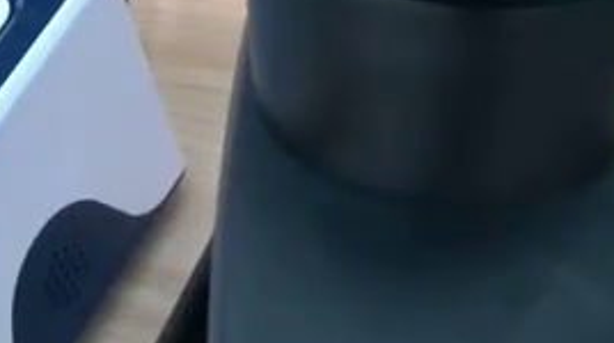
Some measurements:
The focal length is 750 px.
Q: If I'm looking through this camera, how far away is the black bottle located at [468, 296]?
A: 56 millimetres
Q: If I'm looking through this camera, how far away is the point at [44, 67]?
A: 145 millimetres
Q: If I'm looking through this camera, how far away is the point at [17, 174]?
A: 140 millimetres
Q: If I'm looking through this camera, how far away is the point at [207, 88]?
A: 247 millimetres
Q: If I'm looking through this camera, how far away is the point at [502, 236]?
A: 60 millimetres
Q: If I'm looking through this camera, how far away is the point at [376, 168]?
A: 62 millimetres
